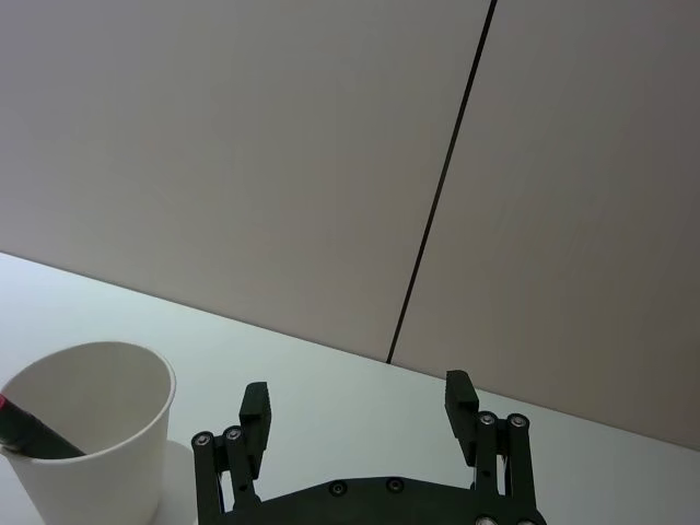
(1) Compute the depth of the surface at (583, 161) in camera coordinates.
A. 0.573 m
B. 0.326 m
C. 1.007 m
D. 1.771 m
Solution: B.
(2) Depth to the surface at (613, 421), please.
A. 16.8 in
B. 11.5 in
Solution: A.
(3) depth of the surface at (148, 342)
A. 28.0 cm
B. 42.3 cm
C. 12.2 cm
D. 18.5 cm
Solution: B.
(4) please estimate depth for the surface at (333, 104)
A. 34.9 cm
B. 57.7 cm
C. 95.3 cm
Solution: A.
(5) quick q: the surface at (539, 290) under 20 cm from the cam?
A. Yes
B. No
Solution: B.
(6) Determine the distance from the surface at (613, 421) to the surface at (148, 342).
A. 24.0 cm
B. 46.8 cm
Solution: B.
